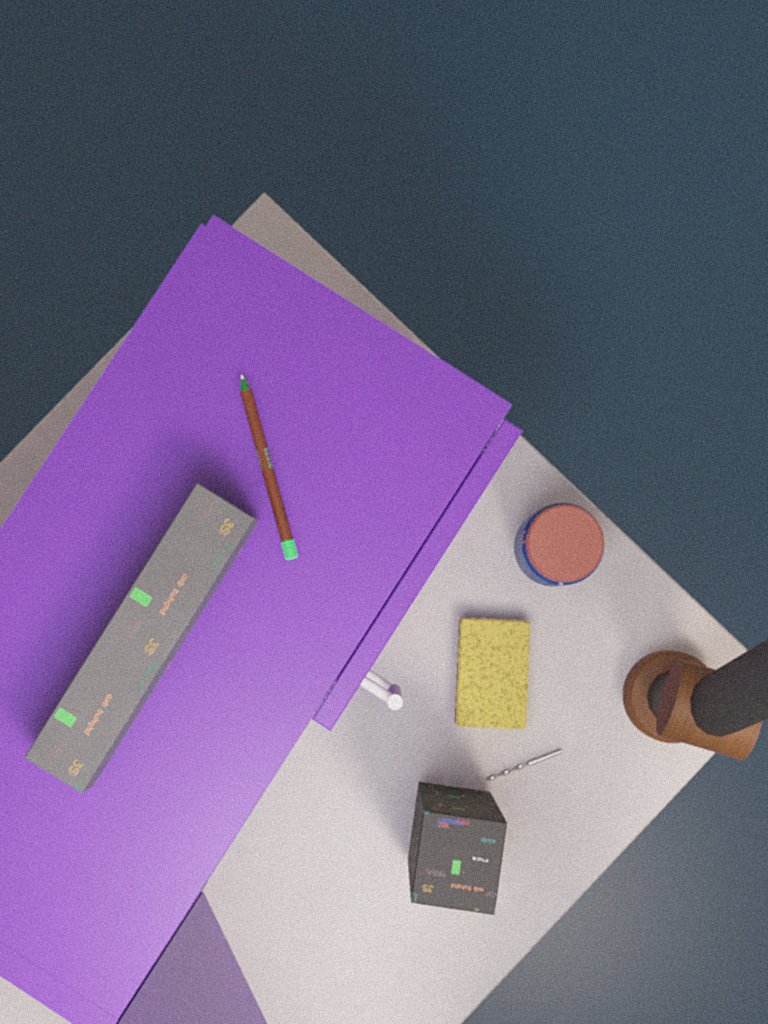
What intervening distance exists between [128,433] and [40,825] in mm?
249

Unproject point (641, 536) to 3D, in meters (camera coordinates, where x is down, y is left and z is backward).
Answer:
(0.037, -0.393, -2.297)

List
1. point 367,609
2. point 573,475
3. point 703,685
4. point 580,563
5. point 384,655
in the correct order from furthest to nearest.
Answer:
point 573,475, point 384,655, point 580,563, point 703,685, point 367,609

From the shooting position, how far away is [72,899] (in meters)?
0.93

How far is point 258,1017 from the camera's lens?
1.35 meters

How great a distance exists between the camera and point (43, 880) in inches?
36.55

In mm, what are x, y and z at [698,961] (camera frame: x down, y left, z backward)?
(675, -472, -2257)

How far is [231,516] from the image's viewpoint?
90.2cm

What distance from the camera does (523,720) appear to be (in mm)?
1367

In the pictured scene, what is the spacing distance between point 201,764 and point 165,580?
0.398 ft

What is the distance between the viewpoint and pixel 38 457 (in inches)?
55.46

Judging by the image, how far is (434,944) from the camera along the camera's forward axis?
54.33 inches

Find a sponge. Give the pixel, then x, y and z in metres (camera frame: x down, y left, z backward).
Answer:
(492, 673), at (0.147, -0.099, -1.369)

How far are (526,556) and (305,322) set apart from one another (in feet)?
1.42

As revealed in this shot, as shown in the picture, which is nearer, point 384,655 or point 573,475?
point 384,655

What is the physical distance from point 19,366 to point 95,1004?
5.043ft

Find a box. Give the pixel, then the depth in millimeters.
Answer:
(456,848), 1189 millimeters

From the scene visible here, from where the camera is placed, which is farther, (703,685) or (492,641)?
(492,641)

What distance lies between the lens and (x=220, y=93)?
2.34 metres
